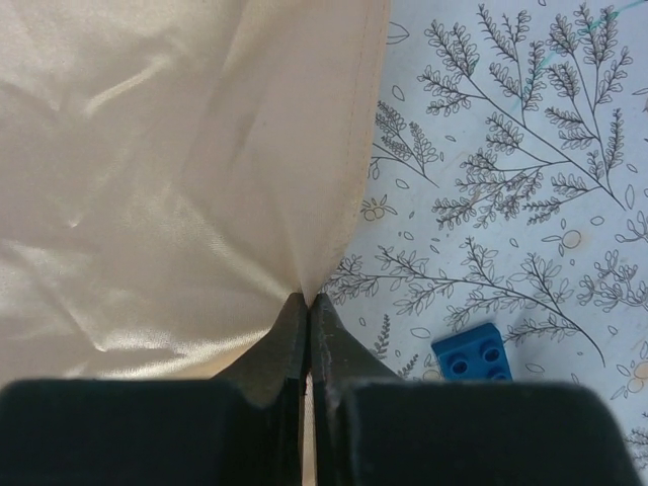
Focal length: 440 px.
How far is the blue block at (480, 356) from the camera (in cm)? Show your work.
Actual size ≈ 3.0 cm
Endpoints: (442, 370), (504, 349)
Apparent size = √((504 − 442)² + (370 − 349)²) = 65 px
Depth = focal length × actual size / apparent size = 440 × 3.0 / 65 = 20.3 cm
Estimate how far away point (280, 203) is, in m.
0.180
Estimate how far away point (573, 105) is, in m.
0.182
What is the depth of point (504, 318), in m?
0.214
